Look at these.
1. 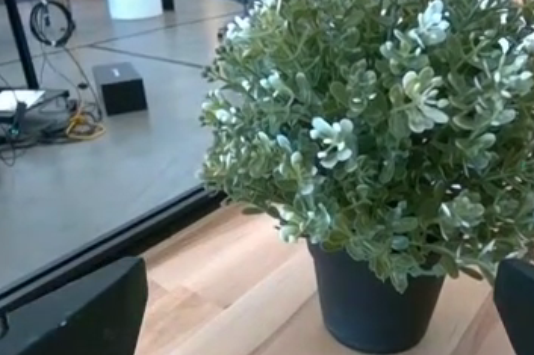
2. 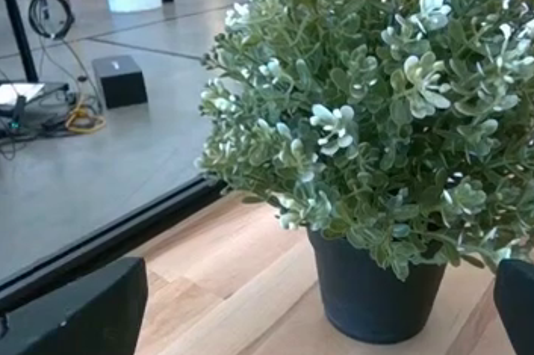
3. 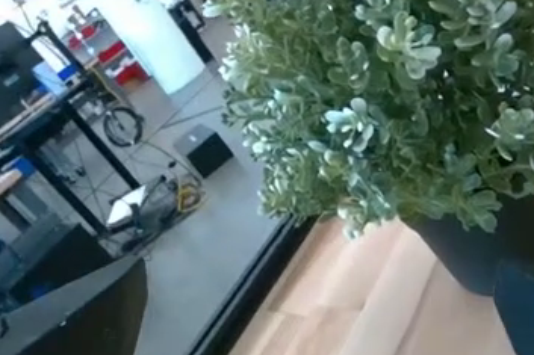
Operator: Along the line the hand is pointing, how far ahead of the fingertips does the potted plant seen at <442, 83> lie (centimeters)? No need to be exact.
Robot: 10cm
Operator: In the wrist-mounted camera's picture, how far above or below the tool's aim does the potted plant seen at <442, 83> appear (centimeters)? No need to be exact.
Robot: up by 3cm
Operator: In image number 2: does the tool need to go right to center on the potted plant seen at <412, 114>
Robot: yes
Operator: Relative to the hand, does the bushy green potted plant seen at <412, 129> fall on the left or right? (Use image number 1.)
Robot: right
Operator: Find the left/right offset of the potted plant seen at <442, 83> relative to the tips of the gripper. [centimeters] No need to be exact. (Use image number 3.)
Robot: right by 5cm
